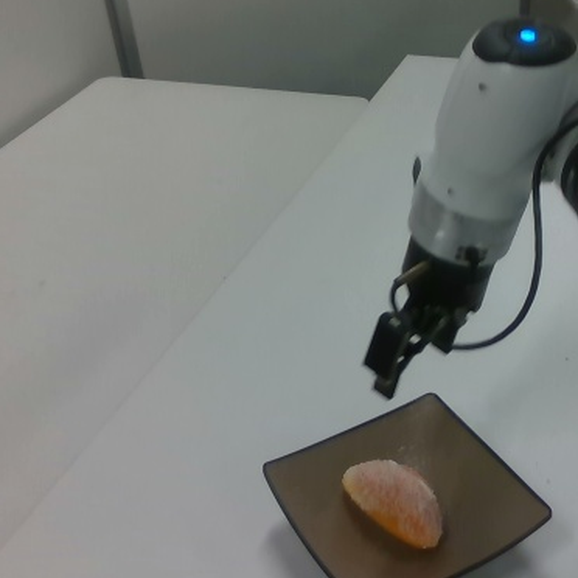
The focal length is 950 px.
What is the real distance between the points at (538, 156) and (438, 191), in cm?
7.9
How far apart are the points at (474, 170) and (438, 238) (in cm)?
7.1
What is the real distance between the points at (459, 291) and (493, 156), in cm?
13.8
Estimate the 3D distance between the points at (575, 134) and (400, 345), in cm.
22.3
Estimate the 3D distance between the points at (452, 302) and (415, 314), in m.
0.04
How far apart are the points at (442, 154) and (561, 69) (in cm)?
10.9
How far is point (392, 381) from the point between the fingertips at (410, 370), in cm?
5.6
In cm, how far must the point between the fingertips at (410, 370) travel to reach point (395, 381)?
5.8
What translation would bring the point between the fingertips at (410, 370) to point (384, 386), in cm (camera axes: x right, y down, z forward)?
-2.7, 1.1, -5.3
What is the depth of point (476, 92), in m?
0.66
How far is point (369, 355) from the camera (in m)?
0.81
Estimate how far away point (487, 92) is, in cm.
65.2
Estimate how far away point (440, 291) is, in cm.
77.7
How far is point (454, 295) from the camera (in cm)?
77.8
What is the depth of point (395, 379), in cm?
83.9
